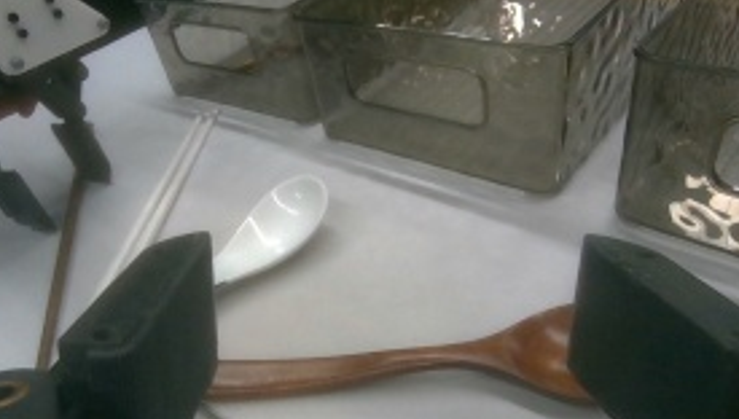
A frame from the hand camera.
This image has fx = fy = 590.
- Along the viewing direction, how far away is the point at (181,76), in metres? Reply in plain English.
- Relative to the camera, the point at (181,76) sits at a depth of 0.433 m.
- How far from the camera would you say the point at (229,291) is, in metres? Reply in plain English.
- In this image, the depth of the point at (229,291) is roughly 0.267 m.
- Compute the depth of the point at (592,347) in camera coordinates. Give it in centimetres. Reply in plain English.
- The distance from the camera to the point at (592,347) is 9.7 cm.
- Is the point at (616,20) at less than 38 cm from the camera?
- Yes
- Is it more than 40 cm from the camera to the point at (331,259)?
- No
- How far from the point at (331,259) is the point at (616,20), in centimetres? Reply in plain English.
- Going straight from the point at (616,20) to the point at (331,259) covers 17.0 cm.
